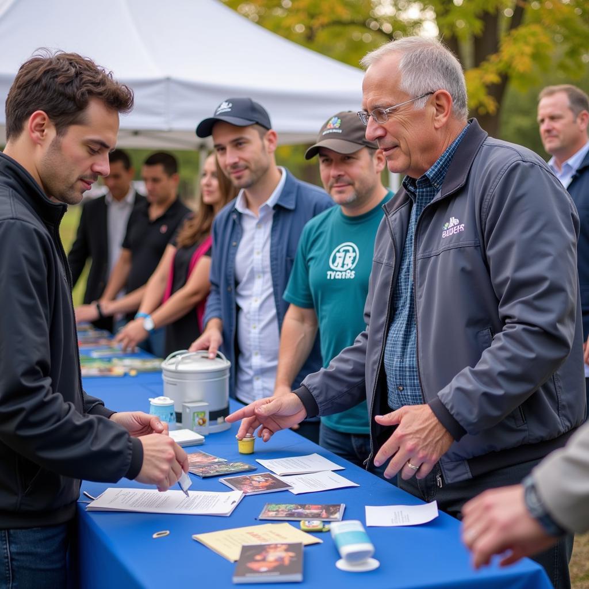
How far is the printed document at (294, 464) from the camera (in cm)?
232.8
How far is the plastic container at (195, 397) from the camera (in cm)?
283.2
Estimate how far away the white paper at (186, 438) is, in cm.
262.1
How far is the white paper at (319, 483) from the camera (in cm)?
215.2
